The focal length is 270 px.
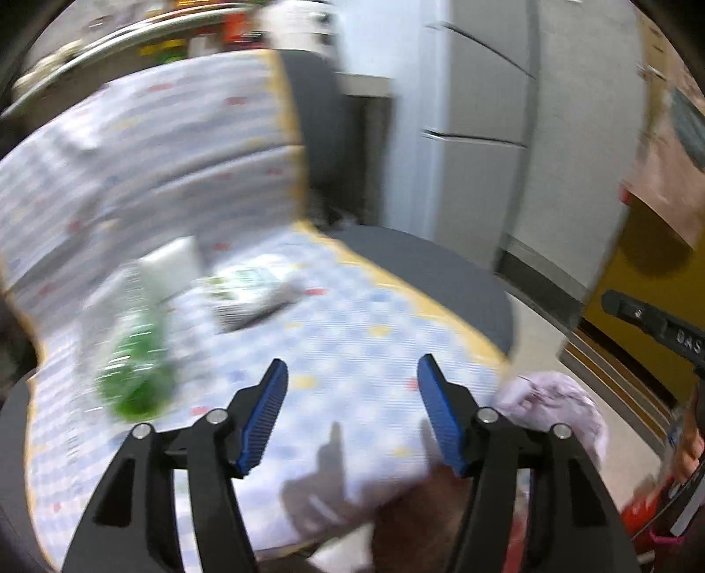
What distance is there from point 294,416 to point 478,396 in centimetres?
15.6

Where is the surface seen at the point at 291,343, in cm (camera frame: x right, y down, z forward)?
(-6.0, 4.5, 25.8)

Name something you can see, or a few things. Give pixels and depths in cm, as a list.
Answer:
- green plastic bottle (132,353): 16.7 cm

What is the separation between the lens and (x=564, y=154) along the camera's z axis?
63.5cm

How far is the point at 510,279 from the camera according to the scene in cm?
105.7

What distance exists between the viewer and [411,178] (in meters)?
0.608

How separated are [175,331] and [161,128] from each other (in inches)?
10.86

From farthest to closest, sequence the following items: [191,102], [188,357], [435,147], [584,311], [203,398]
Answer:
[584,311] > [435,147] > [191,102] > [188,357] > [203,398]

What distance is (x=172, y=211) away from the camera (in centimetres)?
30.7

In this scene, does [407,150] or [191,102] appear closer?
[191,102]

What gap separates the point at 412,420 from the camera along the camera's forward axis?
0.636 feet

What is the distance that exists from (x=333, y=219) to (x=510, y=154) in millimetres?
597

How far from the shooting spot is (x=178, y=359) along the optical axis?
230 mm

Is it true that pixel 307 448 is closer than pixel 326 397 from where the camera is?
Yes

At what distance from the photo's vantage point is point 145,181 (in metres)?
0.263

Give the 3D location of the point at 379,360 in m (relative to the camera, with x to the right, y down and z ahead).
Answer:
(0.025, 0.057, 0.240)

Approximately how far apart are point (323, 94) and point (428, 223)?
0.384 meters

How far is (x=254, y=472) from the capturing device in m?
0.153
